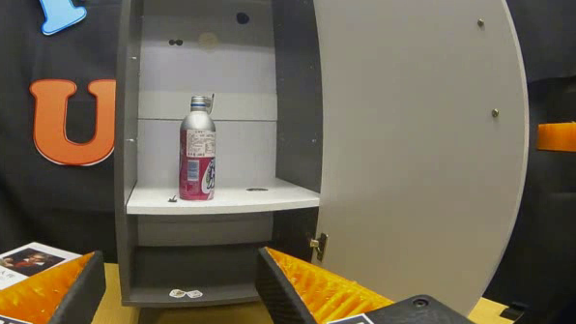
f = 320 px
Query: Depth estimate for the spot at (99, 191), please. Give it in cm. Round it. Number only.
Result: 74
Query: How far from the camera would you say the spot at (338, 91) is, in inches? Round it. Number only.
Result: 19
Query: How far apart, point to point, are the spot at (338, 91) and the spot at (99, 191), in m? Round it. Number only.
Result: 0.69
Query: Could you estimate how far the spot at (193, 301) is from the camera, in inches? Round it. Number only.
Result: 18
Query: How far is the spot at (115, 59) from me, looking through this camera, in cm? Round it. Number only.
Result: 74
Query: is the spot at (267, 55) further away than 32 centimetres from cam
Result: Yes
